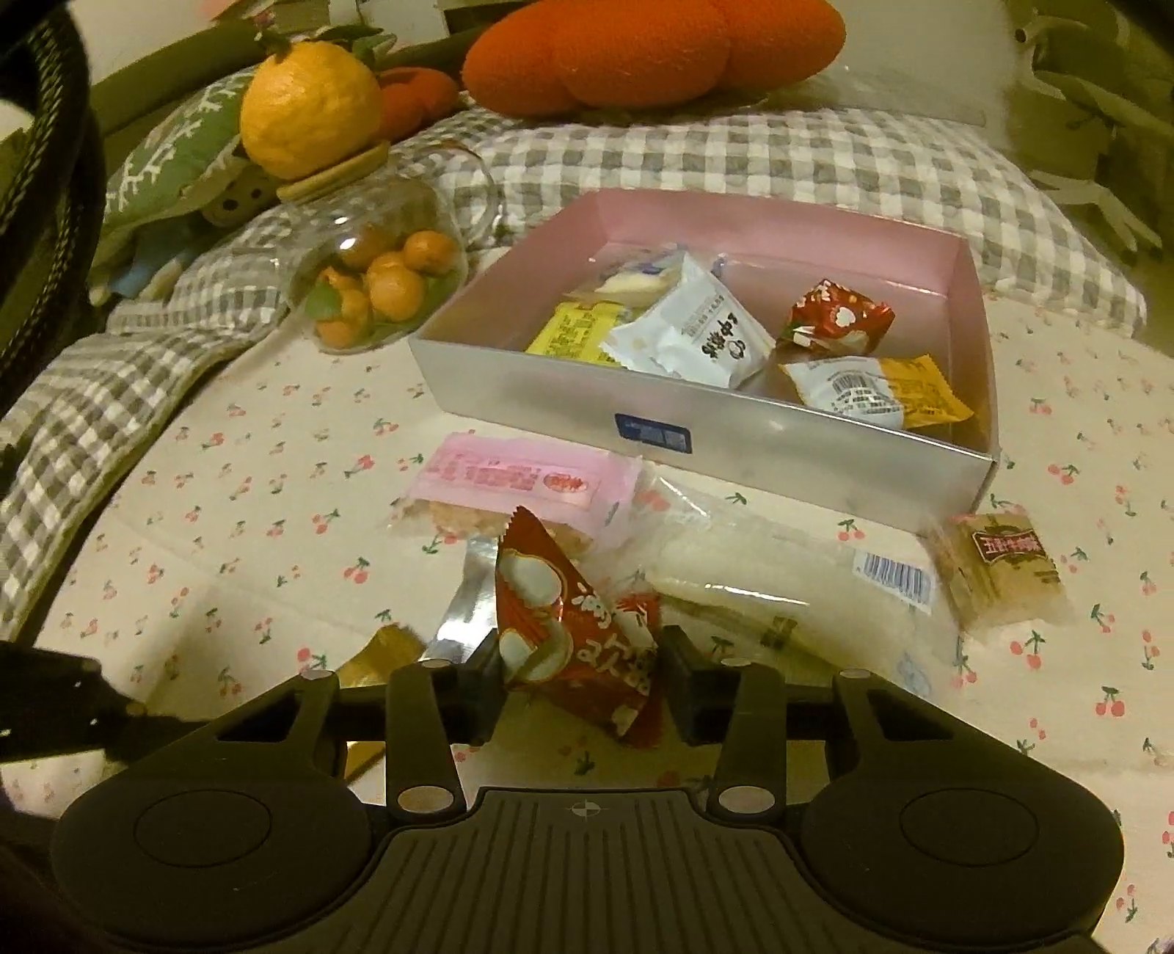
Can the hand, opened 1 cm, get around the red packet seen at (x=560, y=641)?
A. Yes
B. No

B

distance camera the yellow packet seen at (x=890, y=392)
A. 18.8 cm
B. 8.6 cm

A

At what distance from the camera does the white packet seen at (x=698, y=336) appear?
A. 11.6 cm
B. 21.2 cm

B

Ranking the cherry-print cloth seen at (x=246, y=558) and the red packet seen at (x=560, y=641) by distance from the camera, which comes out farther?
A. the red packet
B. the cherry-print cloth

B

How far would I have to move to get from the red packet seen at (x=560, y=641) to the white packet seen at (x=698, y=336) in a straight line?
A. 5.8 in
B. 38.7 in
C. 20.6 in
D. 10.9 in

A

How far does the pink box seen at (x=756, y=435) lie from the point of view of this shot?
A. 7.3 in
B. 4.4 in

A

